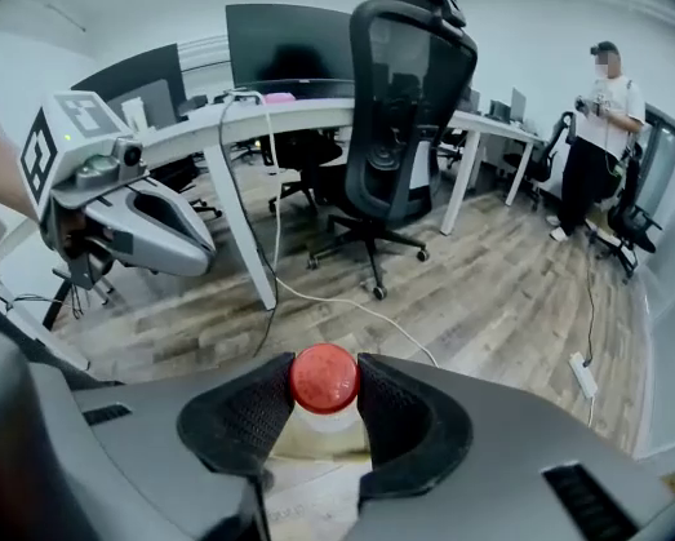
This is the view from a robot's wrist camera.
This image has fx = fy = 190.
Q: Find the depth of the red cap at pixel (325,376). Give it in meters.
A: It's 0.10 m away.
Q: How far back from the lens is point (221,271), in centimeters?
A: About 104 cm from the camera.
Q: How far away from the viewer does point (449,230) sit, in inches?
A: 48 in or so.
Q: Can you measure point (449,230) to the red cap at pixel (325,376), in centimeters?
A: The distance is about 139 cm.
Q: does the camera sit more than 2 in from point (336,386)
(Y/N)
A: Y
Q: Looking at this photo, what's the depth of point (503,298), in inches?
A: Roughly 33 in from the viewpoint.
